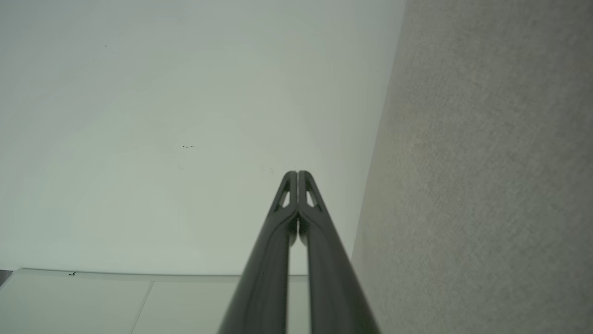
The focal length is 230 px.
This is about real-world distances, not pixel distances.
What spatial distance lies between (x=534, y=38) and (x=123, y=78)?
2.183 ft

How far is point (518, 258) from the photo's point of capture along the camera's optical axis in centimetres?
13.6

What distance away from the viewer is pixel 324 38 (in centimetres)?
47.0

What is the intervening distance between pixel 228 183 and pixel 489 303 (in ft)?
1.863

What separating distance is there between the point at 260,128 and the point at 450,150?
436 millimetres

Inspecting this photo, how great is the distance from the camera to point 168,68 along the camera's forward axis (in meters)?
0.494

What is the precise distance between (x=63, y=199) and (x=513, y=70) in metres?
1.019

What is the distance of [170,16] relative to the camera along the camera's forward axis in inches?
17.83

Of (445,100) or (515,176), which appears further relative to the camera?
(445,100)

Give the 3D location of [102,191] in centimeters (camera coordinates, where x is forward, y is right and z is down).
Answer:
(63.9, -56.6, 7.0)

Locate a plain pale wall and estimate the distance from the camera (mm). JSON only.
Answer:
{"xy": [162, 115], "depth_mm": 537}

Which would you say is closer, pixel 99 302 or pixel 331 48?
pixel 331 48

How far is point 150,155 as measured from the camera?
58.7 centimetres

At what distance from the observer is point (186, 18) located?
455mm

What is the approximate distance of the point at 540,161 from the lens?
12.3cm

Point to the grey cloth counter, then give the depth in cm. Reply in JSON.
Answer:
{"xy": [486, 186], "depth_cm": 15.9}

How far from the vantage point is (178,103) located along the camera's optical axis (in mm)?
526

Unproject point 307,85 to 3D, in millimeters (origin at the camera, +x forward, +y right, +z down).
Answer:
(510, 24, -185)

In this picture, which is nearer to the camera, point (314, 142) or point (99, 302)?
point (314, 142)
